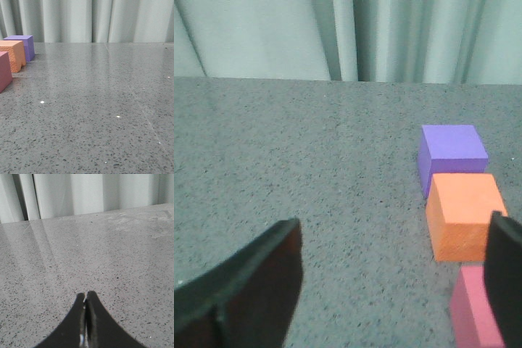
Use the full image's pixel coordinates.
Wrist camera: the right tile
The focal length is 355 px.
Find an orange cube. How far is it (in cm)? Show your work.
Position in the image: (464, 217)
Opposite edges: (466, 173), (466, 260)
Apparent size = 260 - 173 = 87 px
Real size ≈ 8.2 cm
Distance = focal length · real size / apparent size = 355 · 8.2 / 87 = 33.5 cm
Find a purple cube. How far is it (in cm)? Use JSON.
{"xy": [452, 152], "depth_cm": 37.2}
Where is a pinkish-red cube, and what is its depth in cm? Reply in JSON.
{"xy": [476, 311], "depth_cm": 24.2}
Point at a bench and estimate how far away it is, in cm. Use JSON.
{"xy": [305, 159], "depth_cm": 43.8}
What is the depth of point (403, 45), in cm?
59.6
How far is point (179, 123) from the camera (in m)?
0.48
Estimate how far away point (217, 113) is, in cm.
50.1
